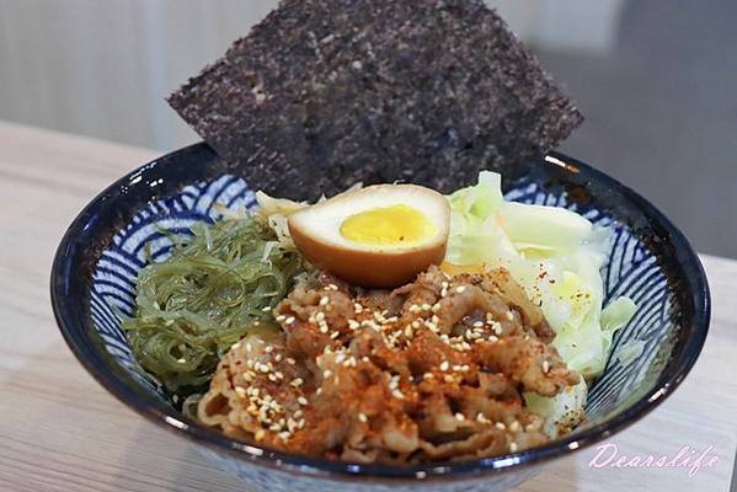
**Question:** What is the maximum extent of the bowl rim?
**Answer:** 17.5 cm end to end.

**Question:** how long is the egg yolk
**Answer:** About 3.2 cm, I think.

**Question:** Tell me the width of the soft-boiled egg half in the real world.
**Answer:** It's about 3.4 cm across.

